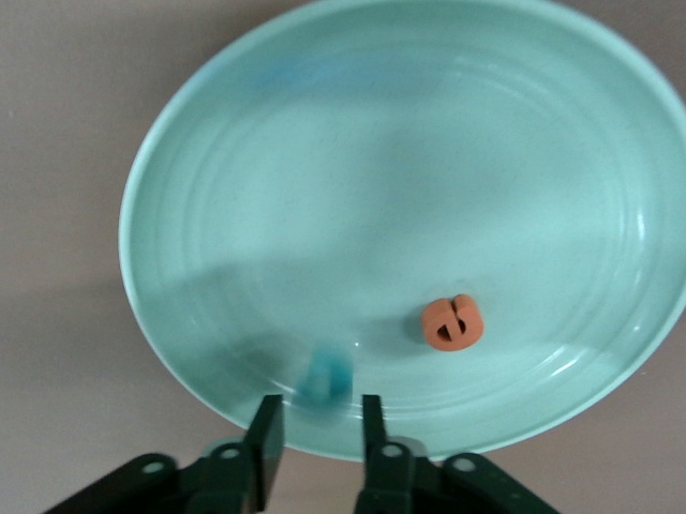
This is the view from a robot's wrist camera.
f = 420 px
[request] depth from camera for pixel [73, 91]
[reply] Approximately 13.3 cm.
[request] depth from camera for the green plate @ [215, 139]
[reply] Approximately 12.9 cm.
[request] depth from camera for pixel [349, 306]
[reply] Approximately 17.6 cm.
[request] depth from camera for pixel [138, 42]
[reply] Approximately 12.4 cm.
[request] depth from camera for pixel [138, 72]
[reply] Approximately 12.9 cm.
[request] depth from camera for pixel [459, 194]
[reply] Approximately 14.6 cm.
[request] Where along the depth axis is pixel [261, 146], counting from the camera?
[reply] Maybe 13.5 cm.
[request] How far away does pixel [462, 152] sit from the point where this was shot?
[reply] Approximately 13.7 cm.
